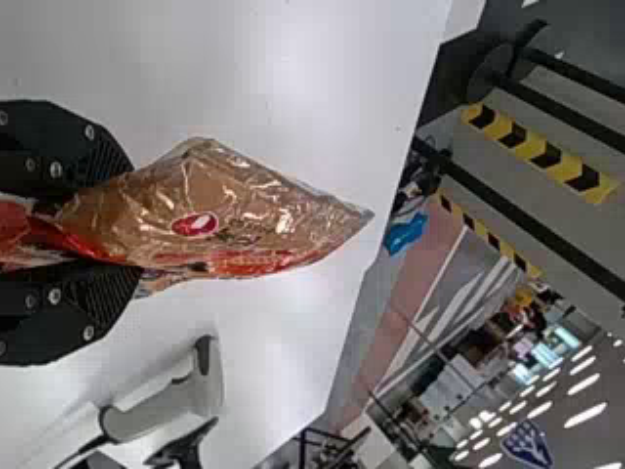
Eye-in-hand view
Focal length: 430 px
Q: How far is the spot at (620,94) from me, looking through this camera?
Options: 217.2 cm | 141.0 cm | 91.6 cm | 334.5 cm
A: 217.2 cm
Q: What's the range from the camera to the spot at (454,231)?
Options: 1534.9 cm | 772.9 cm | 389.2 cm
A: 389.2 cm
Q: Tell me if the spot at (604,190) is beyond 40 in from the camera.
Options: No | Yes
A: Yes
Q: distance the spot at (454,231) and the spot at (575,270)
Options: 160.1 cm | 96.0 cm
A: 160.1 cm
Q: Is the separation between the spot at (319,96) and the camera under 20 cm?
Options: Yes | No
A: No
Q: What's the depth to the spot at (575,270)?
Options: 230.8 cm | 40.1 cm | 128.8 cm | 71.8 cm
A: 230.8 cm
